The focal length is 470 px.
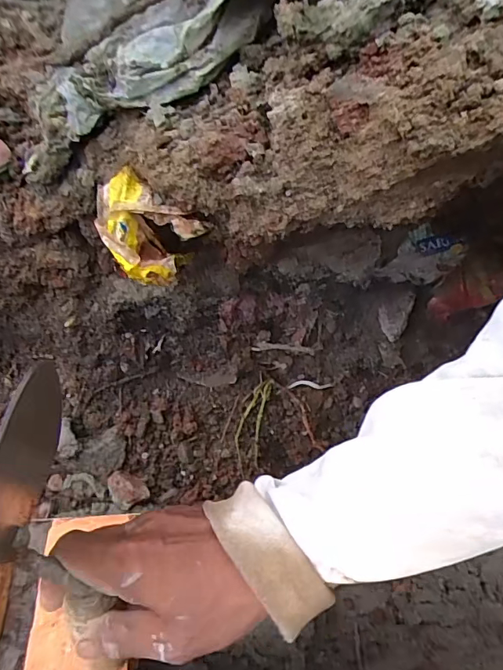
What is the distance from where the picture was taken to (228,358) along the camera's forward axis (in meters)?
0.467

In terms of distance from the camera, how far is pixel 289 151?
0.804ft

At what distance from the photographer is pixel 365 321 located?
48.4 cm

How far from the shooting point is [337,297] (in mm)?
460

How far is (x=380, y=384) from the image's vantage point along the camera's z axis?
0.494 m

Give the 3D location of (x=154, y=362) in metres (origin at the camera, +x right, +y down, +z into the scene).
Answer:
(-0.094, 0.026, 0.458)

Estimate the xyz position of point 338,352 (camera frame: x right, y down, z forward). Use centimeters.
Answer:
(9.1, 1.8, 48.9)

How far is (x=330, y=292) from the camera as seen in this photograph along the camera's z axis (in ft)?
1.489

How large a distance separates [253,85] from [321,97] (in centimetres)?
5.9

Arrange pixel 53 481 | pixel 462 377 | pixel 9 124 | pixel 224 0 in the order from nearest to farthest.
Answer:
1. pixel 462 377
2. pixel 224 0
3. pixel 9 124
4. pixel 53 481

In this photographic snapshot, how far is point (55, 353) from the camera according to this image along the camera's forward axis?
0.465 m

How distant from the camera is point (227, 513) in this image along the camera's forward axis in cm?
25.5

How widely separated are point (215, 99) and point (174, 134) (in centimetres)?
3.5

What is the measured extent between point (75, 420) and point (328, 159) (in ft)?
1.170

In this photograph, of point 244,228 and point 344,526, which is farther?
point 244,228

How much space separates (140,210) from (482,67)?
19.1 centimetres

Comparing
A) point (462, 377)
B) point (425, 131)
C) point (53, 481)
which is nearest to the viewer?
point (425, 131)

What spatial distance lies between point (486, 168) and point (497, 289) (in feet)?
0.720

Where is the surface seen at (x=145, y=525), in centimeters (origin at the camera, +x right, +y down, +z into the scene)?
(-5.8, 10.4, 25.7)

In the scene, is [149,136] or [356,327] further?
[356,327]

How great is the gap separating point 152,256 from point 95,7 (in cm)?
26.5

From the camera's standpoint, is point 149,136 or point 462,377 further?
point 149,136

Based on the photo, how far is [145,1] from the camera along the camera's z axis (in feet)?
0.976
